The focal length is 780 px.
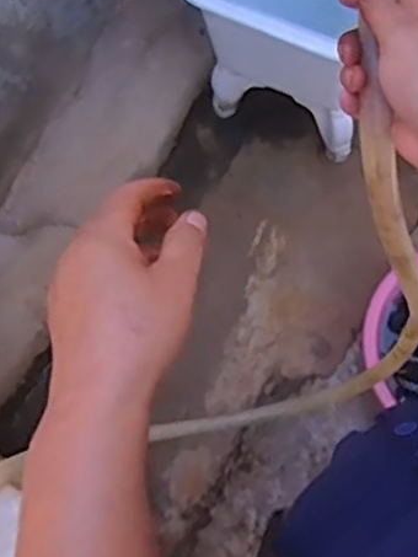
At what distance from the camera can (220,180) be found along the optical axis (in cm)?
148.0

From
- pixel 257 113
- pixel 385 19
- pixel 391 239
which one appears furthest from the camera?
pixel 257 113

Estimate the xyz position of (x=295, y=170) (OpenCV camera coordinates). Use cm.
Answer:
(16.2, -20.2, 144.2)

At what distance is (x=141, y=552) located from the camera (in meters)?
0.329

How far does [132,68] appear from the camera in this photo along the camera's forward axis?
1.399 metres

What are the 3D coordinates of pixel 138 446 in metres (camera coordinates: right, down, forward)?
(-0.029, 0.069, 0.343)

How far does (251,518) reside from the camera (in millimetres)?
1235

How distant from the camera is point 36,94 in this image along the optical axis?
1.272 m

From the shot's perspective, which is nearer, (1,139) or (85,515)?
(85,515)

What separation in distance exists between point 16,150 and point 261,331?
504mm

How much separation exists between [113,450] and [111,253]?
0.088 metres

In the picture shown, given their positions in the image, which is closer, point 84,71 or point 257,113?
point 84,71

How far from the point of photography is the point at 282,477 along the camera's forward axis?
1250mm

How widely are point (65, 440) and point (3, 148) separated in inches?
38.44

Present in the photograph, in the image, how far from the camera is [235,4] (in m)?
1.130

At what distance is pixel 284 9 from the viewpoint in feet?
3.715

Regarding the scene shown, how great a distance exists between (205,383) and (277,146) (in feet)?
1.503

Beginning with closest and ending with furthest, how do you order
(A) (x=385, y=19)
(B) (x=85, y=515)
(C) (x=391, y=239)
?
(B) (x=85, y=515), (A) (x=385, y=19), (C) (x=391, y=239)

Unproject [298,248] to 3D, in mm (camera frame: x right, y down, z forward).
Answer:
(162, -54, 1415)

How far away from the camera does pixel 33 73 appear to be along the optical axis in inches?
48.45

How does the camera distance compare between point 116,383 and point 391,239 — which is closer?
point 116,383

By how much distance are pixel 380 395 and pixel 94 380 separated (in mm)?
930

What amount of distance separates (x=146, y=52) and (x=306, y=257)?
1.557ft
